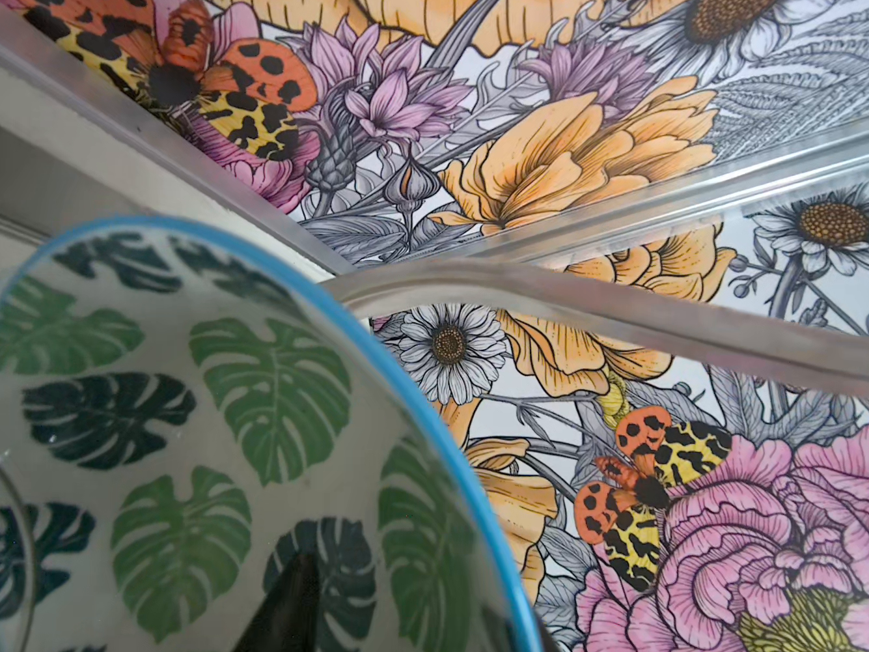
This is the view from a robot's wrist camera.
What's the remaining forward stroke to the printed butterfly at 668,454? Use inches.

10

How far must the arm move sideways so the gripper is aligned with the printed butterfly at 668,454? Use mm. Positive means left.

-259

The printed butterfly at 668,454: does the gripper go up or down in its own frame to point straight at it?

down

